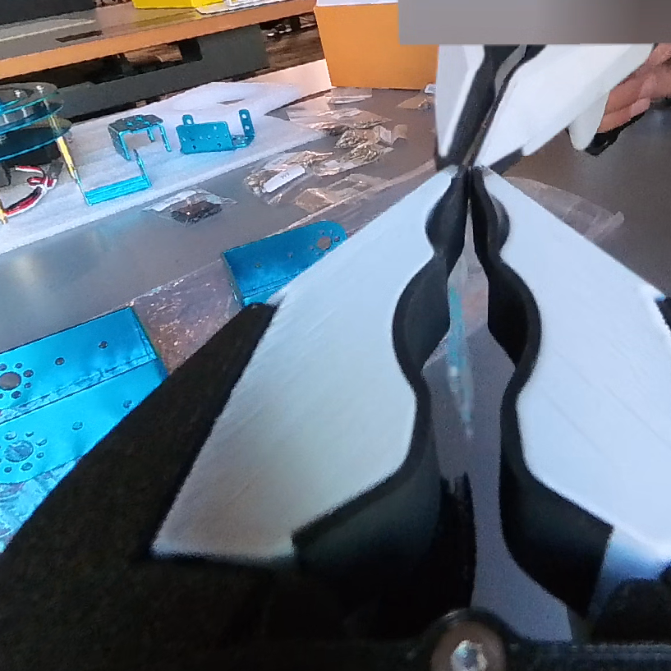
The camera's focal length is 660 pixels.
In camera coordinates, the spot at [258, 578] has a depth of 2.7 in.
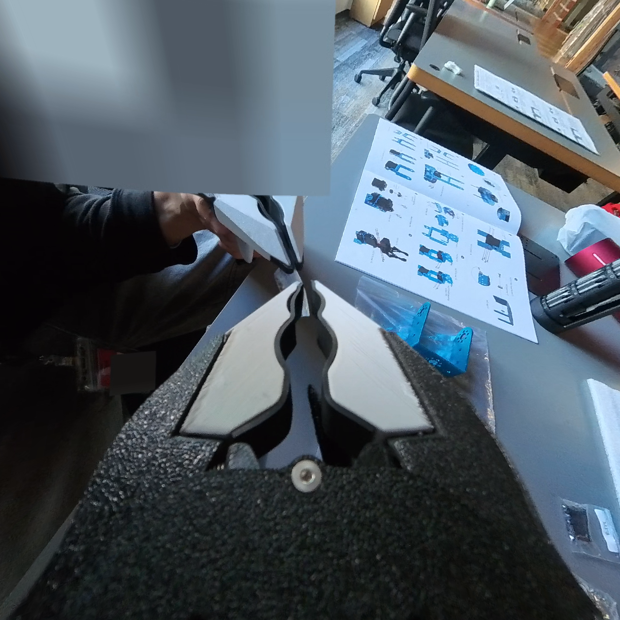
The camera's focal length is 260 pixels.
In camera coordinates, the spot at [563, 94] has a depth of 42.4 in.
